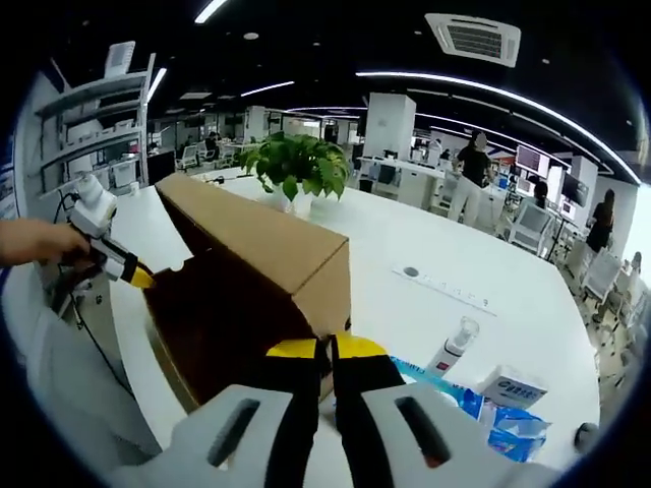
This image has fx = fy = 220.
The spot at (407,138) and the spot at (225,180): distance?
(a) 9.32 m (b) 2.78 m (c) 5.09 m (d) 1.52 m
c

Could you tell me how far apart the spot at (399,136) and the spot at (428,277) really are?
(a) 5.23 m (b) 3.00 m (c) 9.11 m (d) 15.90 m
a

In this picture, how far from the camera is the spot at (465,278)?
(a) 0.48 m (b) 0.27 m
a

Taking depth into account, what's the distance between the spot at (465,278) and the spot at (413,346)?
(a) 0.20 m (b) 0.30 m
b

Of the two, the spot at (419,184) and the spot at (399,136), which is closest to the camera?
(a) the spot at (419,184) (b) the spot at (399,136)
a

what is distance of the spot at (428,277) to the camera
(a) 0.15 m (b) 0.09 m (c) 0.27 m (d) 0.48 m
d

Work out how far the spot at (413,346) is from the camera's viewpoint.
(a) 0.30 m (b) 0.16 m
a

